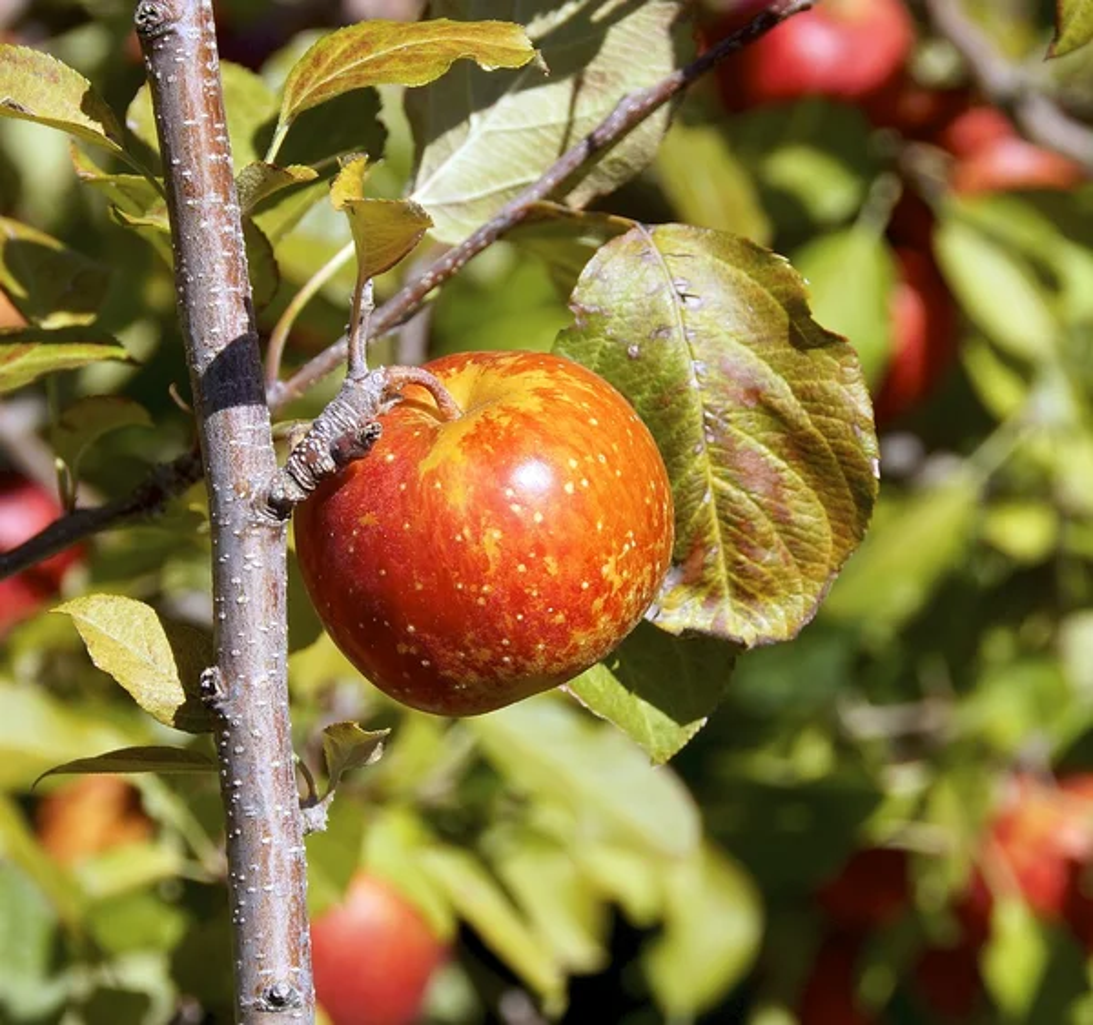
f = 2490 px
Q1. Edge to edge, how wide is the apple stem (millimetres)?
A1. 3mm

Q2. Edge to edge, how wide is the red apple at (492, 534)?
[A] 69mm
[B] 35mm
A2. A

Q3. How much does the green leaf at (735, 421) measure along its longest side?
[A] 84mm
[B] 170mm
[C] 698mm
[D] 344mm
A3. A

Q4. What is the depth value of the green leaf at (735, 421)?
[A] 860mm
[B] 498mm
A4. B

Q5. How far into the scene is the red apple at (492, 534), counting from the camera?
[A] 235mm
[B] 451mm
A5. B

